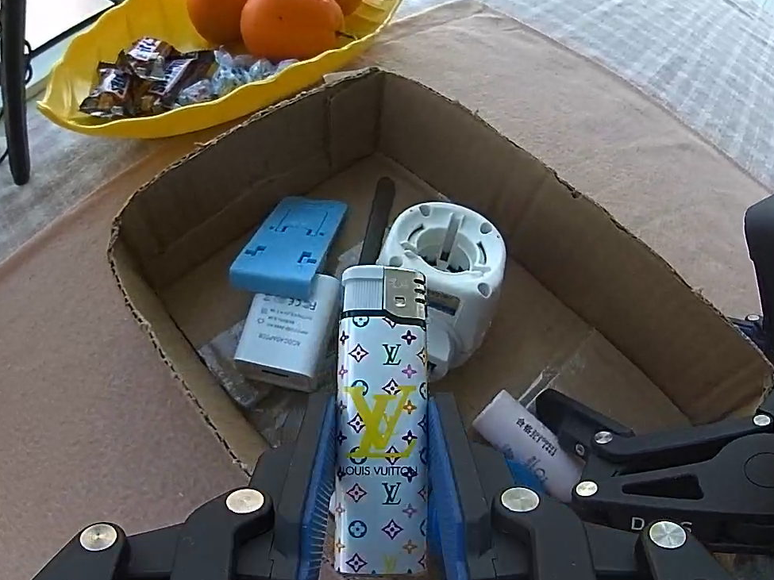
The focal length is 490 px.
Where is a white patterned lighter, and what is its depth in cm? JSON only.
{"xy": [383, 420], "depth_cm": 11.3}
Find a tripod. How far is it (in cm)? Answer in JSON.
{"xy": [11, 16], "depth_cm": 21.4}
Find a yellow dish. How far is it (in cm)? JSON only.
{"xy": [152, 103], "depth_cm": 28.7}
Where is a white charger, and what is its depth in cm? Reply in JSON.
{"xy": [285, 337], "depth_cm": 19.2}
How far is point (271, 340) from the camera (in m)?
0.191
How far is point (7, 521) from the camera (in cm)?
16.4
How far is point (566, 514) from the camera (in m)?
0.073
